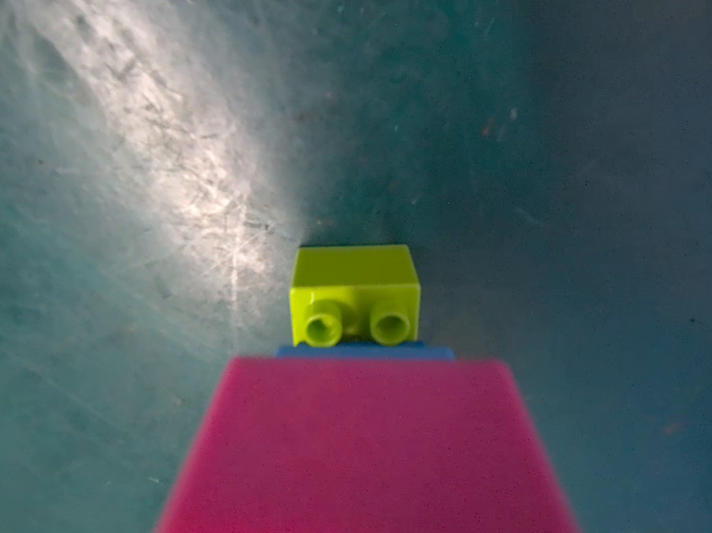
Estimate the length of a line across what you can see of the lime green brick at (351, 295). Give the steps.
Real span ≈ 3.0 cm
Edge pixels: (290, 297), (419, 294)
Span in the image = √((419 - 290)² + (297 - 294)²) = 129 px
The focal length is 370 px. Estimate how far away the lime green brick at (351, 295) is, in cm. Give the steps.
Distance = focal length · real span / span in the image = 370 · 3.0 / 129 = 8.6 cm
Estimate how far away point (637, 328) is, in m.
0.124
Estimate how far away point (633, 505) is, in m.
0.166
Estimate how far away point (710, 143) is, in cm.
10.0
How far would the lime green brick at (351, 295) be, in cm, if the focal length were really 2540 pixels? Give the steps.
Distance = focal length · real span / span in the image = 2540 · 3.0 / 129 = 59.1 cm
